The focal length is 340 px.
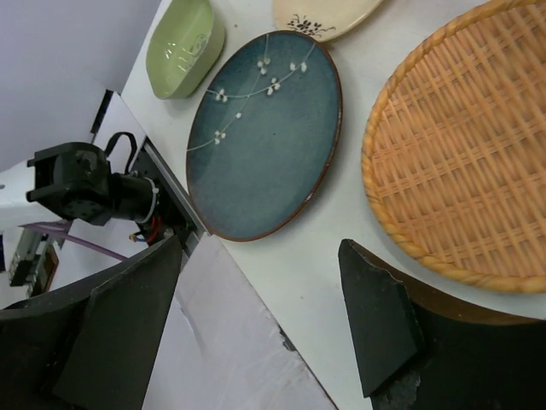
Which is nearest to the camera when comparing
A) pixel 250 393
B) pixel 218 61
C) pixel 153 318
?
pixel 153 318

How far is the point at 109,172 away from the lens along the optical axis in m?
0.410

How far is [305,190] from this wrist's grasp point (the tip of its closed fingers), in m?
0.142

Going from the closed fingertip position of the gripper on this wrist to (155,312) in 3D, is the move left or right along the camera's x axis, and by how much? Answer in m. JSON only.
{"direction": "left", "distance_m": 0.036}

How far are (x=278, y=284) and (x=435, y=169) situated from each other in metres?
0.170

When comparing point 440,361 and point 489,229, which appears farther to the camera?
point 489,229

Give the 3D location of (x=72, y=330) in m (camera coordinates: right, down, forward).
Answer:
(-0.043, 0.026, 0.071)

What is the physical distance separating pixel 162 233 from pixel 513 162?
39.7 cm

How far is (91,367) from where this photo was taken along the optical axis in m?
0.078

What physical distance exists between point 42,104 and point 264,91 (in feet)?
1.624

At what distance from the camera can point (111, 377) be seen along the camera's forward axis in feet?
0.289

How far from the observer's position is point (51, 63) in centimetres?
58.0

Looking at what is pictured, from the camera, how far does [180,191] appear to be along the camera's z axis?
45.4 centimetres

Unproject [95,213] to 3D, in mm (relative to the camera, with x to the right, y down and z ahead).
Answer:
(-214, 4, 401)

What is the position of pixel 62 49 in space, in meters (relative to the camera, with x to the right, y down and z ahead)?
(-0.367, -0.281, 0.576)

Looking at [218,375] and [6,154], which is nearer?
[218,375]

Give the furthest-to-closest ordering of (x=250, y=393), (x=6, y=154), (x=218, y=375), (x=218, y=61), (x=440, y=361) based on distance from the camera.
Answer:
(x=6, y=154) > (x=218, y=61) > (x=218, y=375) > (x=250, y=393) > (x=440, y=361)

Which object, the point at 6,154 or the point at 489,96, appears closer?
the point at 489,96

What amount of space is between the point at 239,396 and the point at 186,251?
0.182m

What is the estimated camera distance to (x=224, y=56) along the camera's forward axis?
0.428 meters

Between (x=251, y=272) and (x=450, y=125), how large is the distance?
0.222 m

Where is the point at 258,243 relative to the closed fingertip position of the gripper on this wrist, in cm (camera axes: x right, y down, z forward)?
(-0.9, 1.7, 19.3)

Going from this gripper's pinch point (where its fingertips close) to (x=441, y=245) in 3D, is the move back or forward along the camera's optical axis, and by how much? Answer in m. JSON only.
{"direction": "forward", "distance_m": 0.062}

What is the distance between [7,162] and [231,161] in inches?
21.00

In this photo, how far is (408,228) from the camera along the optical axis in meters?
0.226

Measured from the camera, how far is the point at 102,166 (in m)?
0.397

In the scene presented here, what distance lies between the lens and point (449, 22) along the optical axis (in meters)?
0.223
